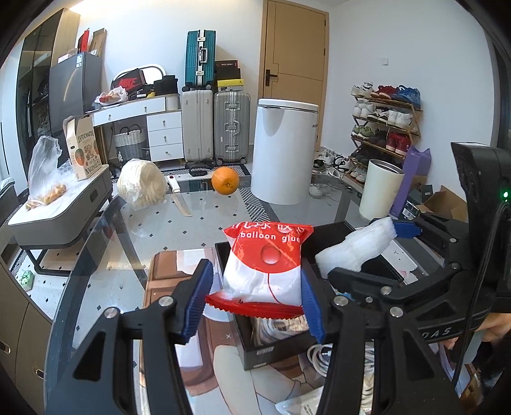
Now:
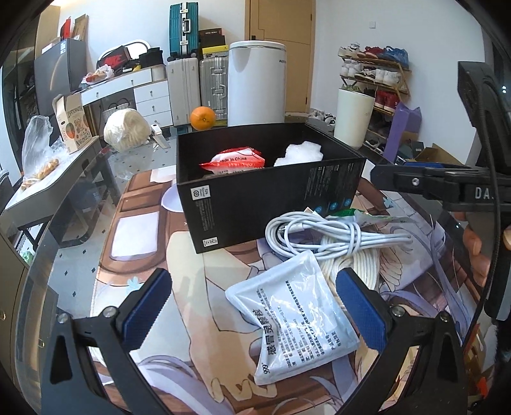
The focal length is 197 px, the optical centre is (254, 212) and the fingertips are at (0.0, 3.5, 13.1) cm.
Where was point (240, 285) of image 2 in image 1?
[289, 403]
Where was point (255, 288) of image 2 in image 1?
[303, 405]
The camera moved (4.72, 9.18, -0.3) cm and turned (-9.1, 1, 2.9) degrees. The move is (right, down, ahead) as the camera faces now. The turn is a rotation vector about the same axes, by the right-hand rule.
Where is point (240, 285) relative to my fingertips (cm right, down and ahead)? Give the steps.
Match in image 1: (289, 403)
Lens distortion: too large to triangulate
Estimated depth ≈ 13.3 cm
Right of the camera ≈ -1.0 cm
Down from the camera ≈ 5.3 cm
From the fingertips = (right, down, depth) − fingertips = (-1.0, 5.3, 13.3) − (0.0, 3.5, 13.1) = (-1.0, 1.8, 0.2) cm
Would the fingertips close on that exact spot? maybe
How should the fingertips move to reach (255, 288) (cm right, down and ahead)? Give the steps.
Match in image 1: (303, 405)
Lens distortion: too large to triangulate
Estimated depth ≈ 13.0 cm
Right of the camera ≈ 0.1 cm
Down from the camera ≈ 5.3 cm
From the fingertips = (right, down, depth) − fingertips = (0.1, 5.3, 13.0) − (0.0, 3.5, 13.1) = (0.1, 1.8, -0.1) cm
Would the fingertips close on that exact spot? maybe
